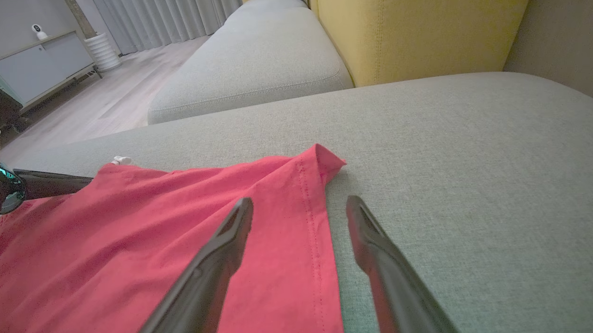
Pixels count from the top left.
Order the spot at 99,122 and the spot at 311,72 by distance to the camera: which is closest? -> The spot at 311,72.
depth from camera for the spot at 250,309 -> 153 millimeters.
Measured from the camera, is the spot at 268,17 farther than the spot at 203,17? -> Nope.
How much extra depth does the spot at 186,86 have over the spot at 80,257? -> 432 millimeters.
